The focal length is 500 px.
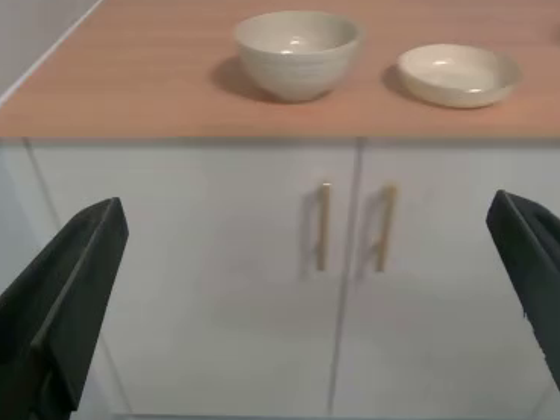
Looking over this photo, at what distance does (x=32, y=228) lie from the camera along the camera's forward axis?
0.616 meters

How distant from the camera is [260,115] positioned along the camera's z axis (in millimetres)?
537

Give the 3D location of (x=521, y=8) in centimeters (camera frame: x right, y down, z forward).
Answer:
(41.5, -34.6, 85.6)

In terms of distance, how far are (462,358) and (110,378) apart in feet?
1.983

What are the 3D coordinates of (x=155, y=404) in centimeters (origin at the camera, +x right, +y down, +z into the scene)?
(-23.4, 36.7, 90.7)

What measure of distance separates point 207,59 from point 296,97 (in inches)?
7.47

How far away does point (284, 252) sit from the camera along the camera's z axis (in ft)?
2.156

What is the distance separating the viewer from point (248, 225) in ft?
2.050

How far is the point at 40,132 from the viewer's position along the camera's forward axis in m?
0.516

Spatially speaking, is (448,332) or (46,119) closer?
(46,119)

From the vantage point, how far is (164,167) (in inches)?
22.25

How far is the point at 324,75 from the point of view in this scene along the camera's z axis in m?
0.515

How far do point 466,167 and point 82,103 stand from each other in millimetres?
441

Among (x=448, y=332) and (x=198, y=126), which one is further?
(x=448, y=332)

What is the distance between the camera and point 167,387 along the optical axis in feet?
2.855

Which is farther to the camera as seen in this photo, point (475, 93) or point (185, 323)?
point (185, 323)

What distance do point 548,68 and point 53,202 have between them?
661 mm

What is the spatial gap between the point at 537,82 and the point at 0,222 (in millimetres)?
671

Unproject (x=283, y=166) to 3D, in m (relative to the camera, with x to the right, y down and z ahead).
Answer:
(0.004, -0.050, 0.566)

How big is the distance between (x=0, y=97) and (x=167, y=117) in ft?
0.638

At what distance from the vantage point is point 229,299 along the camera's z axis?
2.354ft
